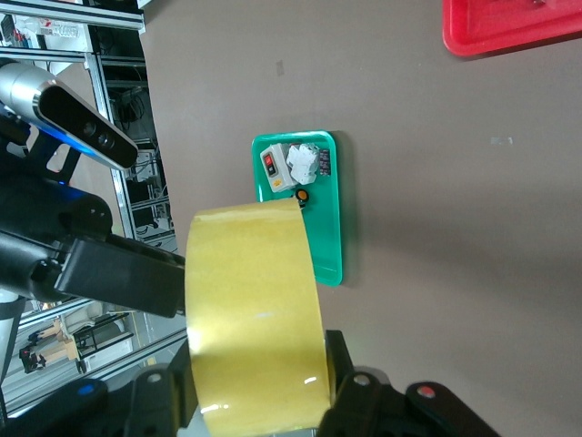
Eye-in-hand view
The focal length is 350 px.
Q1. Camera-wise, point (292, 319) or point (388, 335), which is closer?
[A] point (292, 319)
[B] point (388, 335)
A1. A

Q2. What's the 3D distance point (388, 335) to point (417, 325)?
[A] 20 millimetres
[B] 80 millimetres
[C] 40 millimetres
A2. B

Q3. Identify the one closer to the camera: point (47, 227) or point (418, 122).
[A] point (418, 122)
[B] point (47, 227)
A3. B

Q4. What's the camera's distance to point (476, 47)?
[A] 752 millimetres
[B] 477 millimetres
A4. B

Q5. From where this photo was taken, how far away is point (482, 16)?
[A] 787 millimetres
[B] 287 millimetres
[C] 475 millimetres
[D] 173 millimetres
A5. C

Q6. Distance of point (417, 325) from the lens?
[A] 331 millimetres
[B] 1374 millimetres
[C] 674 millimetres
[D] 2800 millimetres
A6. C

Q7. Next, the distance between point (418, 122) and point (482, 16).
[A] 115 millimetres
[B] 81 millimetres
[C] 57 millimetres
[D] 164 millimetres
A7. D

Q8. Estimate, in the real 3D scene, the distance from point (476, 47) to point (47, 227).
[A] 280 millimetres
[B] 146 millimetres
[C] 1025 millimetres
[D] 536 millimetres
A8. D

